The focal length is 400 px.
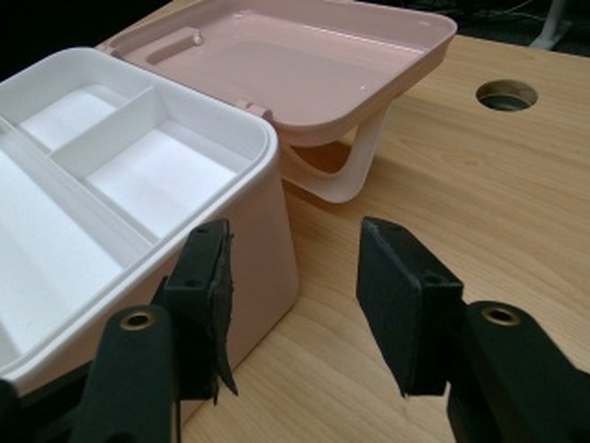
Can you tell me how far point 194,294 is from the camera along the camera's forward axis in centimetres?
7.0

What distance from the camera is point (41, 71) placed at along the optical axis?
26.9 cm

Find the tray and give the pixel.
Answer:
[28, 202]

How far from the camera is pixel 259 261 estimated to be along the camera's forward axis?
207 mm

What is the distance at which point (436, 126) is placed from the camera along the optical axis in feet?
1.210

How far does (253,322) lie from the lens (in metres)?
0.232

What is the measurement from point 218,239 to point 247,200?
84mm

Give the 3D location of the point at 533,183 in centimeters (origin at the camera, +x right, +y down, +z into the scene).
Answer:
(17.7, -2.8, 31.1)

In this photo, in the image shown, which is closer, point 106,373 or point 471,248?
point 106,373

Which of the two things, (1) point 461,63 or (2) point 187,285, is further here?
(1) point 461,63

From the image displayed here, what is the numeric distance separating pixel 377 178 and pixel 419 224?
57 millimetres

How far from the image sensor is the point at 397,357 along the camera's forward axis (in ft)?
0.265

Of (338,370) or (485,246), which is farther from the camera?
(485,246)

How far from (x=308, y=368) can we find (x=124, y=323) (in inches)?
7.58

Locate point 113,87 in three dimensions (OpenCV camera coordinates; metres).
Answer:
(-0.129, -0.095, 0.275)

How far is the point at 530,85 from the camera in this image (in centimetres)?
39.0

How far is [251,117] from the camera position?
0.190m

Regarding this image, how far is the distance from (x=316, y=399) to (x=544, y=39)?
176.6cm
